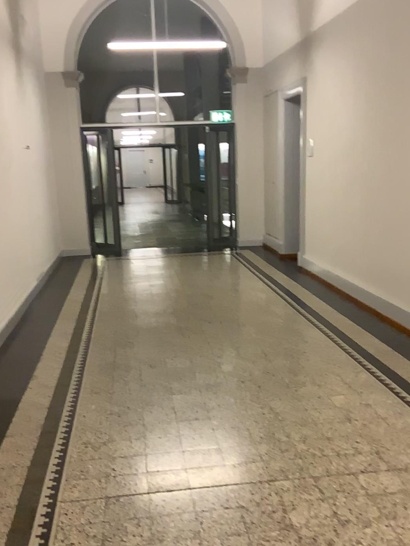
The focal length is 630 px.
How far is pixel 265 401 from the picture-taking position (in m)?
3.97

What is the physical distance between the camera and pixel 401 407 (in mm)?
3796

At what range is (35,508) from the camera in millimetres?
2807

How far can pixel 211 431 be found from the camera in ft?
11.7

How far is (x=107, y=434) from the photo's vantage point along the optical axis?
3574 mm

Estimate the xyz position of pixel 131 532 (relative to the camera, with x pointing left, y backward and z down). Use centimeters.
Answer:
(31, -261, 109)

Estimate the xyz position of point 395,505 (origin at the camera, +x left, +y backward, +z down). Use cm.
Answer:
(-84, -274, 103)

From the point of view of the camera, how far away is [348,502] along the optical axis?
9.11 feet

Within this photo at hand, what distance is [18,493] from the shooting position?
294cm

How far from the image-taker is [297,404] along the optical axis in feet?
12.8

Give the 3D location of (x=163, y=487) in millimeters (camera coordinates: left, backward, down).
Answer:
(196, -2961, 1023)

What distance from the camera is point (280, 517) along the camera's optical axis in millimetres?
2681
